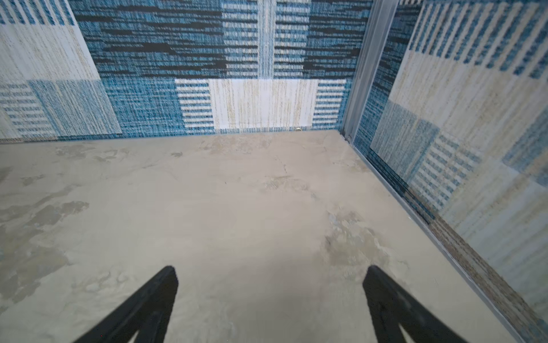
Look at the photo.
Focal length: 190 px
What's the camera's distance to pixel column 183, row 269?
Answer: Roughly 217 millimetres.
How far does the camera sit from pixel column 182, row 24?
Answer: Roughly 364 millimetres.
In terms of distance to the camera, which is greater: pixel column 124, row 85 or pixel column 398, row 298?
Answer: Pixel column 124, row 85.
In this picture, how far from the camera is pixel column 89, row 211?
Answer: Roughly 270 millimetres.
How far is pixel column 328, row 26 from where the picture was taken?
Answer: Roughly 404 millimetres.
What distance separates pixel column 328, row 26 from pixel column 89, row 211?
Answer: Roughly 520 millimetres.
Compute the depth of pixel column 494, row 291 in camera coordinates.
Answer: Roughly 223 millimetres.
